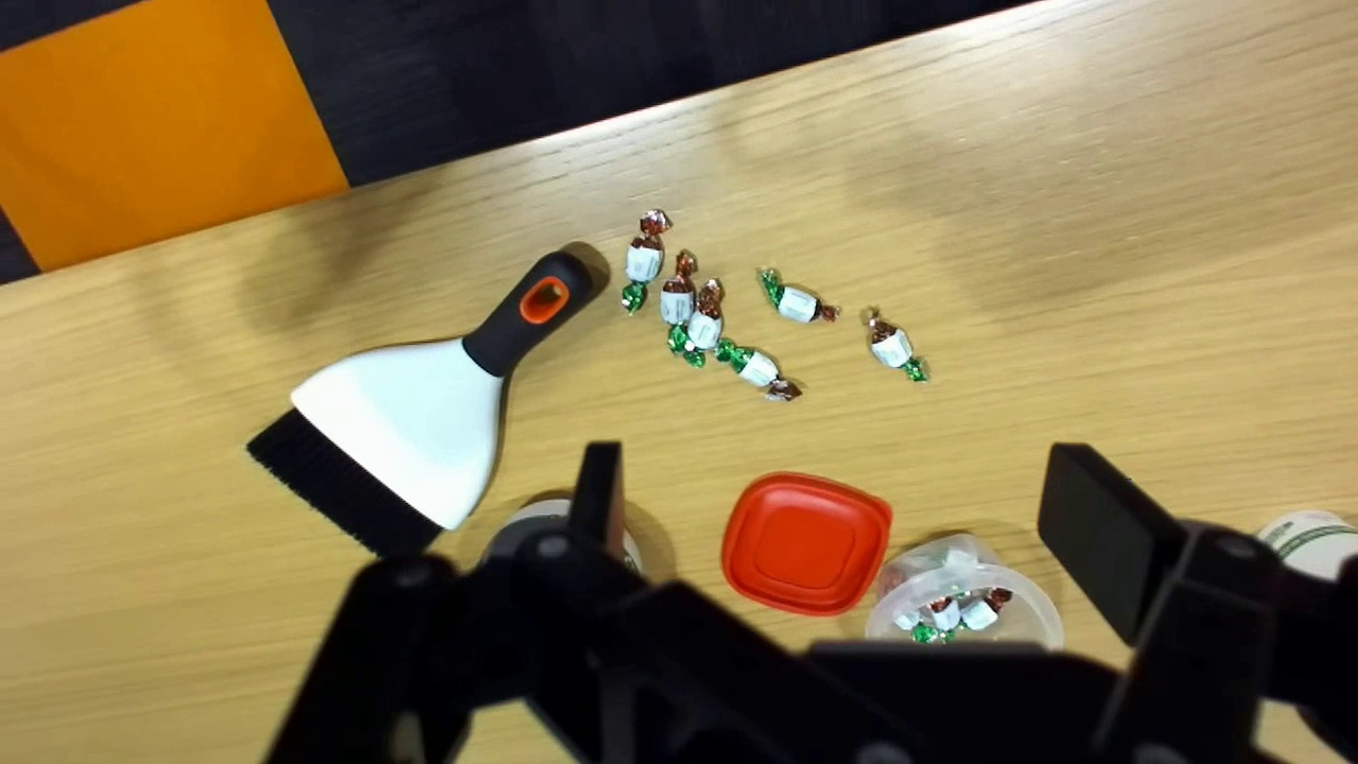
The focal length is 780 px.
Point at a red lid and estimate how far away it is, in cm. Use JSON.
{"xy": [803, 548], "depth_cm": 57.4}
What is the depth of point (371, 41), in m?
1.249
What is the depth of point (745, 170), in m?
0.460
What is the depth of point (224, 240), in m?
0.509
